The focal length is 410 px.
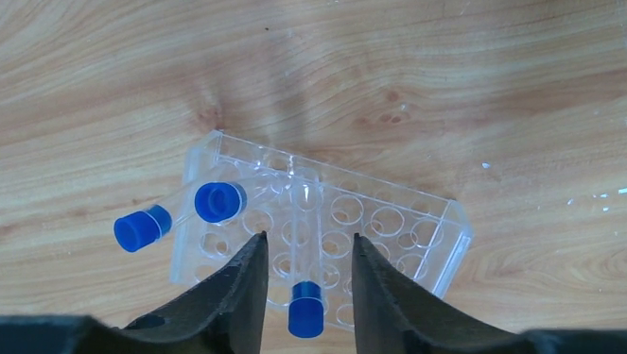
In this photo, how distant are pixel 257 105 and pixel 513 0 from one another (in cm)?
12.4

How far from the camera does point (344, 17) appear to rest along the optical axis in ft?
0.612

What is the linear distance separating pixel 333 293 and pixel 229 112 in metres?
0.119

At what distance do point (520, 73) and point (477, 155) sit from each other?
4.2 cm

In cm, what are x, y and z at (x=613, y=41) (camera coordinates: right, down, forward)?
(13.0, -5.9, 17.7)

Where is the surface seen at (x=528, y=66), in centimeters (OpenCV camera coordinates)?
(9.7, -5.0, 18.5)

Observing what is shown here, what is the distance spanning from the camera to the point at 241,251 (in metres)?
0.120

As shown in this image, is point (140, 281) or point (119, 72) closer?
point (119, 72)

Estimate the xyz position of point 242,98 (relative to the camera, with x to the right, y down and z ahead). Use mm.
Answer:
(-35, -39, 205)

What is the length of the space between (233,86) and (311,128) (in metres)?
0.044

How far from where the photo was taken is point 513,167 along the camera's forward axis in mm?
202

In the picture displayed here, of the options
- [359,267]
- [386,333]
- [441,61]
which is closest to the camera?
[386,333]

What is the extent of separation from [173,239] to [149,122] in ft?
0.230

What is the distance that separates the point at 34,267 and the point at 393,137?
241 millimetres

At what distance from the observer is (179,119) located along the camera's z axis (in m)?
0.213

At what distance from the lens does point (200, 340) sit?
5.6 centimetres

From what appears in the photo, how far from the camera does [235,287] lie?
9.2 cm

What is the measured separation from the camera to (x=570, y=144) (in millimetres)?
194

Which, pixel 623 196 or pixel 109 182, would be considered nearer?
pixel 623 196

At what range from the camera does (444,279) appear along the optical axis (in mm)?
224

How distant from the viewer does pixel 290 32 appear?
0.191 meters

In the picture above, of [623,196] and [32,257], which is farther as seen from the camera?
[32,257]

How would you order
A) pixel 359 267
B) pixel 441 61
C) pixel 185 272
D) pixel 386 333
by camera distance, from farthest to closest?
1. pixel 185 272
2. pixel 441 61
3. pixel 359 267
4. pixel 386 333
